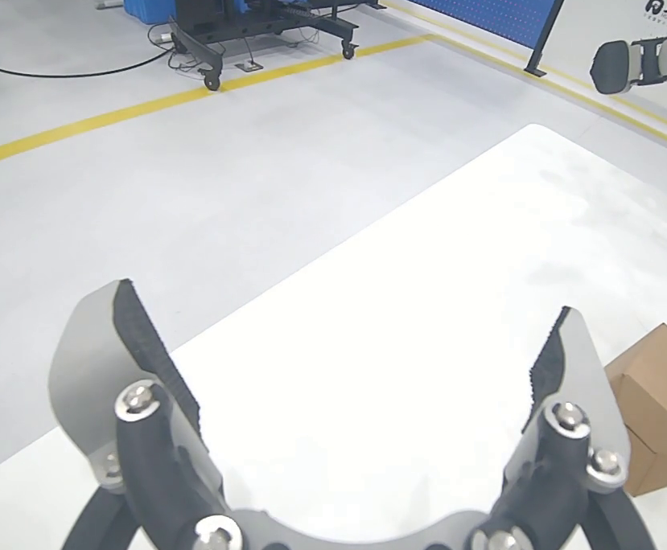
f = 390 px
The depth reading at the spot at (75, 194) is 1.33 metres.
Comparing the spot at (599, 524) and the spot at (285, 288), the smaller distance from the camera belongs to the spot at (599, 524).
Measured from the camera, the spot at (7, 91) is 1.75 metres away.
